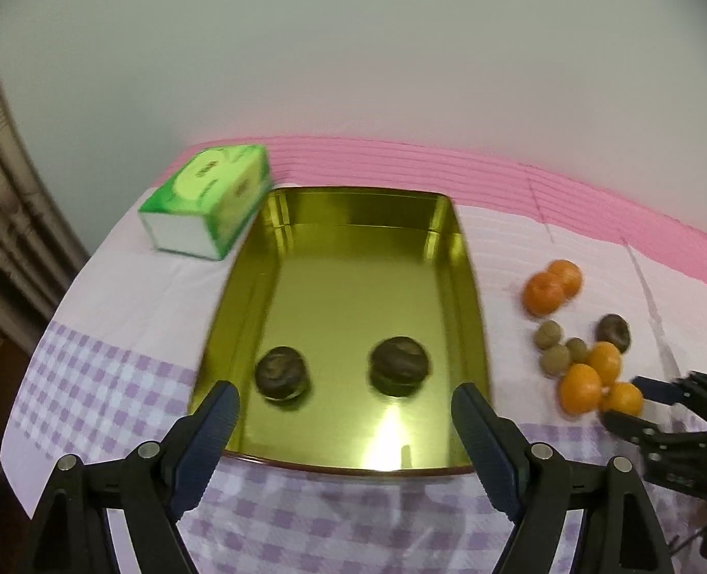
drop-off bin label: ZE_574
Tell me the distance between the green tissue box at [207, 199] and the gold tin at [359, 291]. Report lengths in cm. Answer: 16.8
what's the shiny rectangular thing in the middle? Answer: a gold metal tray
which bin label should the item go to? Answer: it should go to the bin labelled ZE_574.
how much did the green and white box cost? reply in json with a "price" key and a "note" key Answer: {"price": null, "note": "can't tell the price from the photo"}
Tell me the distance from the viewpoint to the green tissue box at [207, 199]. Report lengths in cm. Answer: 27.2
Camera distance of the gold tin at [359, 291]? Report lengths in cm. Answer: 27.9
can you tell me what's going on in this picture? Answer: a shiny gold tray with two dark round items in it sits on a checked cloth, with a green and white box, some orange fruit and smaller brownish round things around it, and black gripper parts at the edges.
